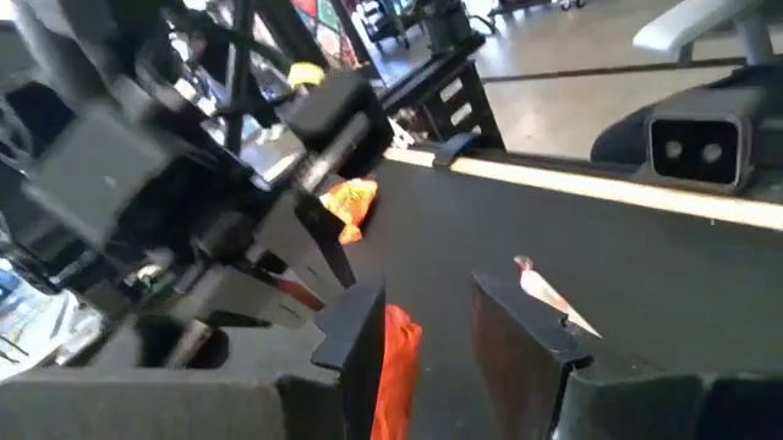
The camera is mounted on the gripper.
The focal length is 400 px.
the packet at (398, 359) distance (gripper tips) (m)	0.043
